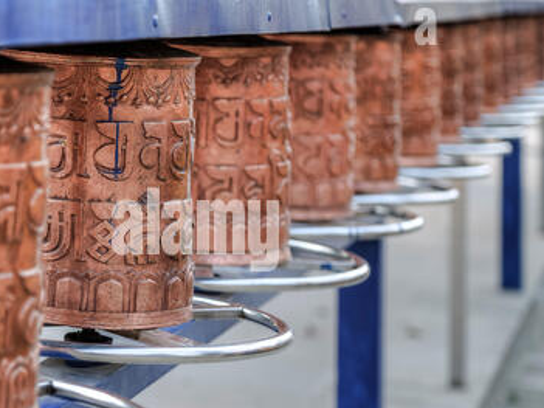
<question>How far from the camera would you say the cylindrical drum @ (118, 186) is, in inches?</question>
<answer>111.4 inches.</answer>
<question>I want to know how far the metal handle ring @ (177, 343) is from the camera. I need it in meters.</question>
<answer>It's 2.890 meters away.</answer>
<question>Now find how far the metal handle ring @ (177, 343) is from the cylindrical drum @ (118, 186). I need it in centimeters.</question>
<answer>~24.4 centimeters</answer>
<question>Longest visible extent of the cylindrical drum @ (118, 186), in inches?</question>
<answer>Somewhere around 15.6 inches.</answer>
